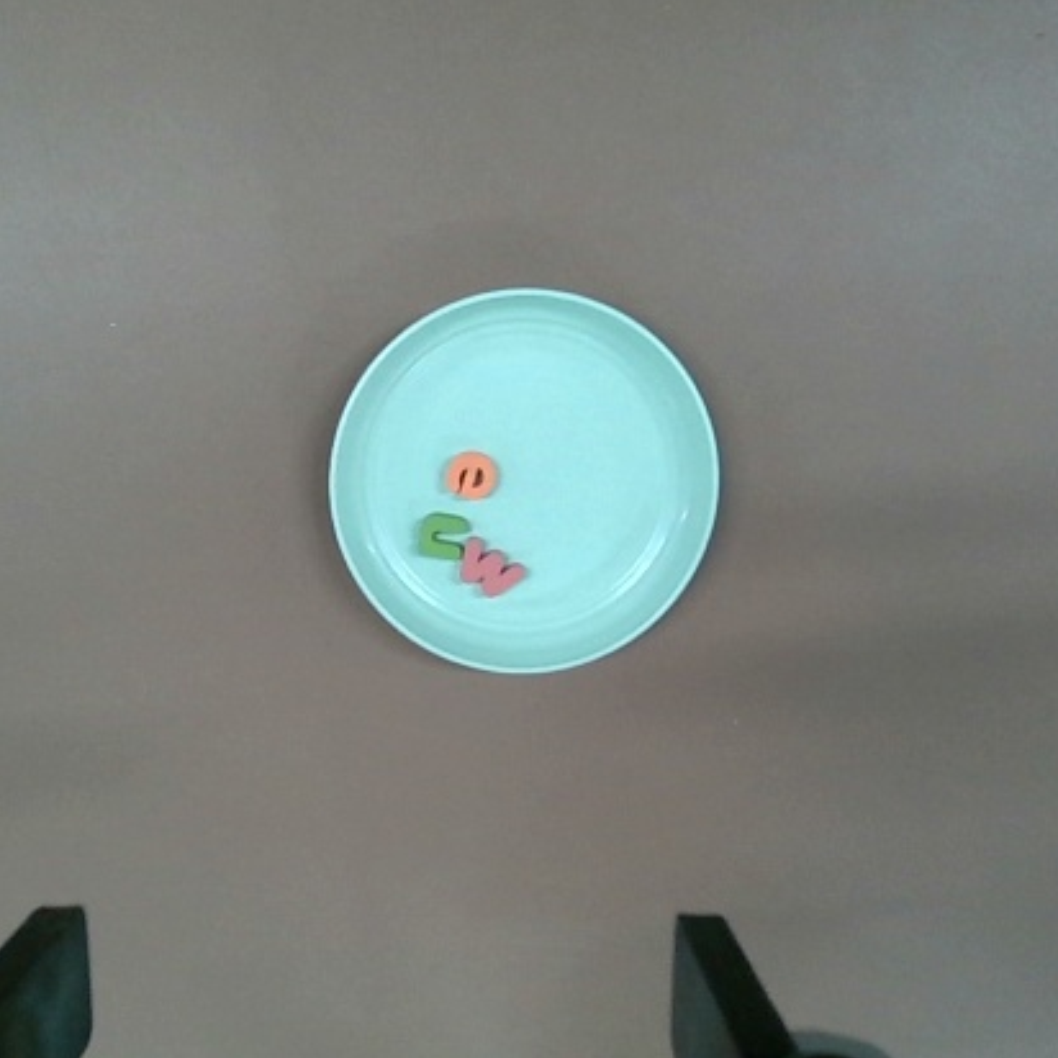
### width of the blue plate? Tell me briefly.
About 0.20 meters.

### the depth at the blue plate? Tell me briefly.
Depth: 0.51 meters.

